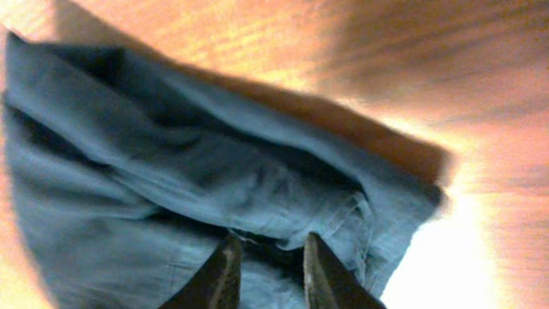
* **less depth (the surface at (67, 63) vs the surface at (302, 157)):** surface at (302, 157)
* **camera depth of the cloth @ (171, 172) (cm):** 15
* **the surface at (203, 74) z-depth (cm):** 15
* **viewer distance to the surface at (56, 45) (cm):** 16
